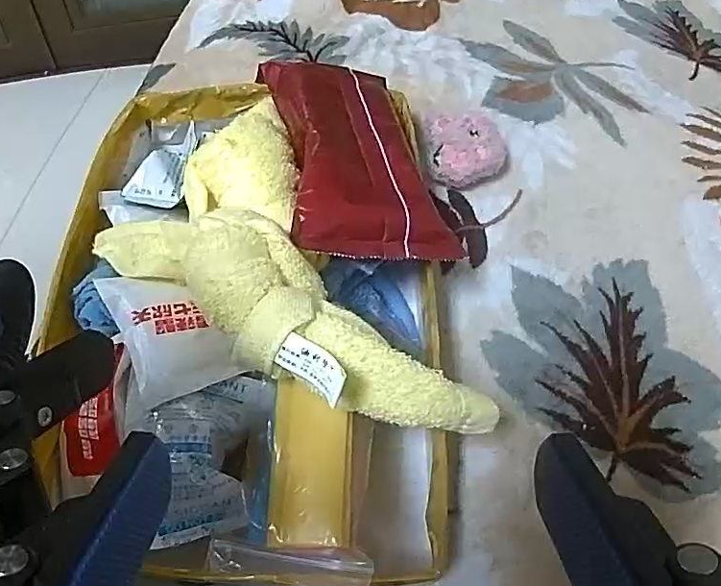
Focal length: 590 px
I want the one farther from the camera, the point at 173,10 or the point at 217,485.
The point at 173,10.

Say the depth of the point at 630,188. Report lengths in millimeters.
Roughly 369mm.

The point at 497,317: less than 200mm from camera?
No.

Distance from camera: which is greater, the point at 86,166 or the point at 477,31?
The point at 86,166.

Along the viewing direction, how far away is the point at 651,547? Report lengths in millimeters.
Roughly 81mm.

